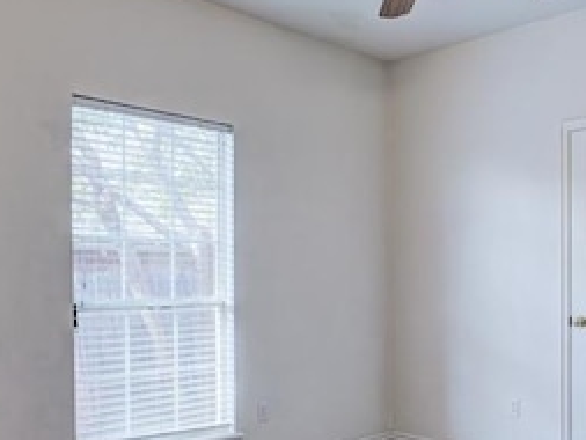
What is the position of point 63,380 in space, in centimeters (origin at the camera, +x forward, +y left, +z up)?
(372, 110, -80)

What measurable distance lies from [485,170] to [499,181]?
142mm

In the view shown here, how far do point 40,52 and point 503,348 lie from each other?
122 inches

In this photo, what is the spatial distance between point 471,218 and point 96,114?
7.78 ft

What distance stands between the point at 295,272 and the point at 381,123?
1.36m

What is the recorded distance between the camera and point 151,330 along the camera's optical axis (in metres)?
4.06

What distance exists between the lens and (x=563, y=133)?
13.7 ft

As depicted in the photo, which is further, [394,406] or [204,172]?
[394,406]

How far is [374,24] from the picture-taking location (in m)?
4.58

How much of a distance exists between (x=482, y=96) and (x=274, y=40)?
1.39 metres

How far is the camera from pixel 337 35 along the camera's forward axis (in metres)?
4.84

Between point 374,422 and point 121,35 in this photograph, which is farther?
point 374,422

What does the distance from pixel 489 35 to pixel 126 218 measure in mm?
2557

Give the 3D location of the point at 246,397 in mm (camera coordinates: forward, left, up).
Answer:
(4374, 262, -1080)

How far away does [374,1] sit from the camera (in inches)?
165

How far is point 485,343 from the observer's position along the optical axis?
4.58 metres

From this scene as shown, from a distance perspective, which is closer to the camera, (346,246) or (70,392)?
(70,392)

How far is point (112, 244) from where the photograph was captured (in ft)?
13.0

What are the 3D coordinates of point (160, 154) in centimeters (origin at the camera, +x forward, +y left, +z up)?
(417, 69, 35)

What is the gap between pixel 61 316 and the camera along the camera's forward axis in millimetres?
3724

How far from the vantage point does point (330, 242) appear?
4.90 meters
